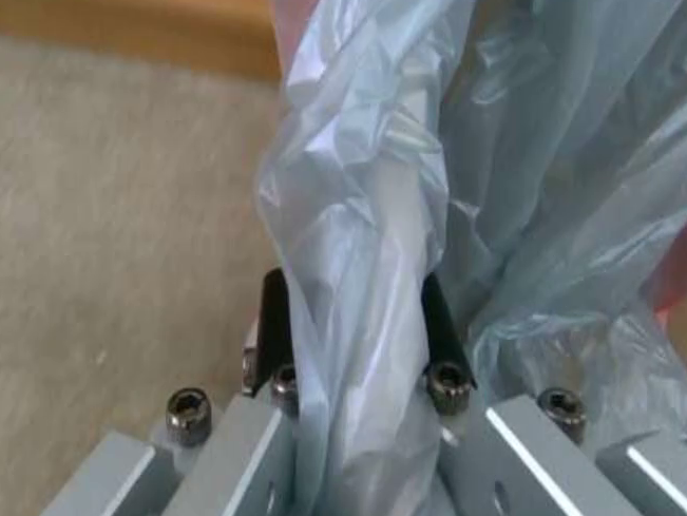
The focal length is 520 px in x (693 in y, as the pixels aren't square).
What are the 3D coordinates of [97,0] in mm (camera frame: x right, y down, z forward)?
(-174, -137, 348)

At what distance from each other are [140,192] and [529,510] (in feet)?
1.162

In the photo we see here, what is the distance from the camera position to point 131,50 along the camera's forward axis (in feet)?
1.300

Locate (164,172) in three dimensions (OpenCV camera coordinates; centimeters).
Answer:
(-14.0, -5.0, 39.0)

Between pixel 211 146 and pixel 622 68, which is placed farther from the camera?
pixel 211 146

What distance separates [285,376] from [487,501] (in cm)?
4.0

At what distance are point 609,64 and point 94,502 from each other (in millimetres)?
163

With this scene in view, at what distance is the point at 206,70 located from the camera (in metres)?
0.422

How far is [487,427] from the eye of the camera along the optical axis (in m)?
0.090

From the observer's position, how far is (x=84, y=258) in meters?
0.351

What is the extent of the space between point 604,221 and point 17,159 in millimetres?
369

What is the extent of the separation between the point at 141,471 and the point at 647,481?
0.257 feet

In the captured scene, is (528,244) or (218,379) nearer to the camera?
(528,244)

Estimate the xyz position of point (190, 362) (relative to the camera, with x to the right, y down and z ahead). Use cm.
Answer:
(-10.7, 5.5, 35.5)

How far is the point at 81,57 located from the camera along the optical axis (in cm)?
39.2

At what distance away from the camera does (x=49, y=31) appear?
371mm

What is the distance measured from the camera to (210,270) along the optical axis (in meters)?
0.380

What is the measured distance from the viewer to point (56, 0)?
0.344 metres

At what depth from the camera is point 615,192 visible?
178 millimetres

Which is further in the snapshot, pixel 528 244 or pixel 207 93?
pixel 207 93

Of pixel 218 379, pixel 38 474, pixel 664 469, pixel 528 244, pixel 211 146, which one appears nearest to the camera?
pixel 664 469

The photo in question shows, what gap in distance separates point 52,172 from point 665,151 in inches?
14.44

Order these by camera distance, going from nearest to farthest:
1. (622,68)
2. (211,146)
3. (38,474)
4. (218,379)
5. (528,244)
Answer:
1. (622,68)
2. (528,244)
3. (38,474)
4. (218,379)
5. (211,146)
